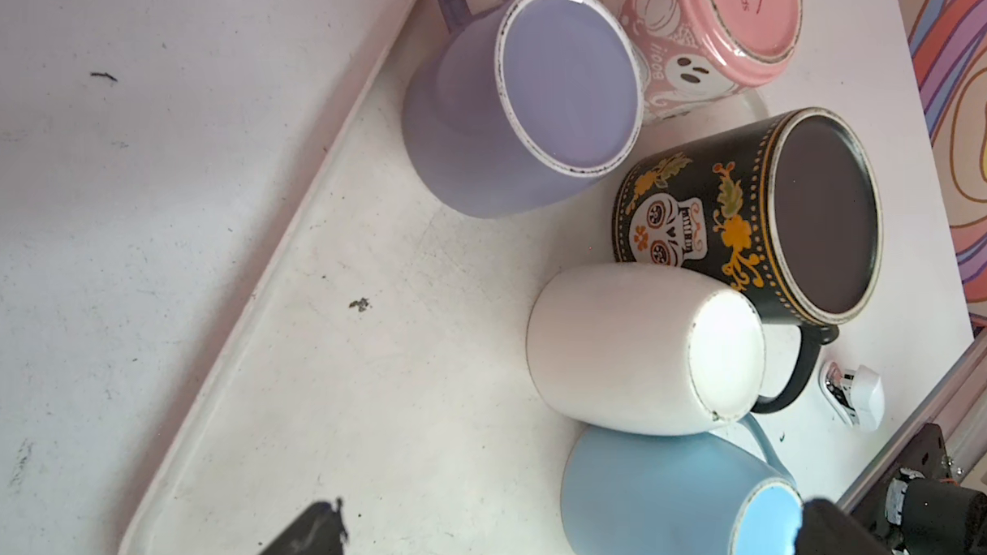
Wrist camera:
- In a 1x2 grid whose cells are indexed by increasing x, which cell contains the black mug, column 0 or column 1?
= column 1
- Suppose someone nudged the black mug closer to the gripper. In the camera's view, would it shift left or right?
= left
